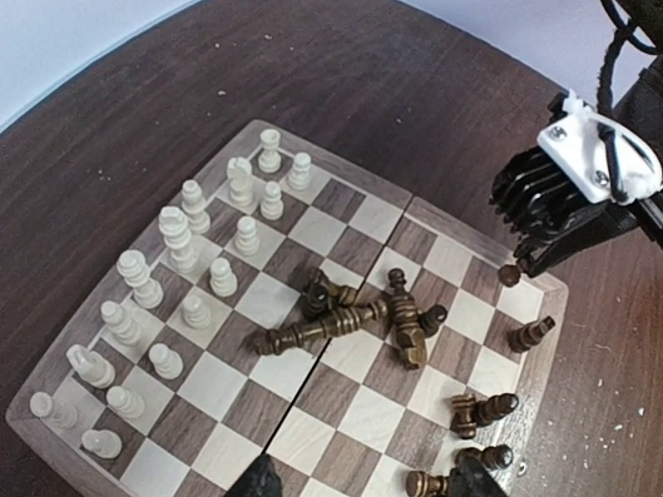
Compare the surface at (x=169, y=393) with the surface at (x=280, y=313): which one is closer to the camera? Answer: the surface at (x=169, y=393)
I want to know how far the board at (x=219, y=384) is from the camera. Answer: 22.4 centimetres
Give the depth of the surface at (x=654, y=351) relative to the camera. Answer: 30.0 centimetres
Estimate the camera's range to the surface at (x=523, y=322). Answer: 27.0 centimetres
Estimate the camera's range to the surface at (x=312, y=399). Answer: 22.7 centimetres
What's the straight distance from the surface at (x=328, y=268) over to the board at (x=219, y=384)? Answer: 10.0 centimetres
